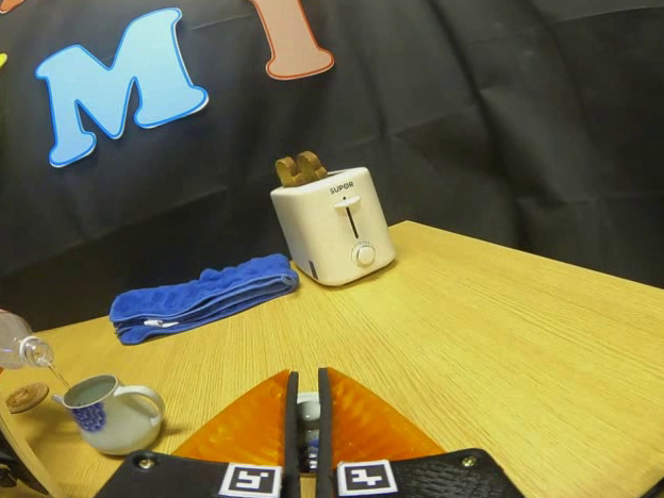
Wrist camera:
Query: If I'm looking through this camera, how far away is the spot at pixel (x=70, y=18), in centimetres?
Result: 44.3 cm
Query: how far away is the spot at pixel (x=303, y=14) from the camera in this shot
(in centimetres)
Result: 62.1 cm
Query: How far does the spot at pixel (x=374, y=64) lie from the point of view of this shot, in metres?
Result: 0.679 m
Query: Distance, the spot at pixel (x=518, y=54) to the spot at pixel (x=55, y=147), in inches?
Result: 37.4 in
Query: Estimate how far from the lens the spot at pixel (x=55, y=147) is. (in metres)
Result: 0.505 m
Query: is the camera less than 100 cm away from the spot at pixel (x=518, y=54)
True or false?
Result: true
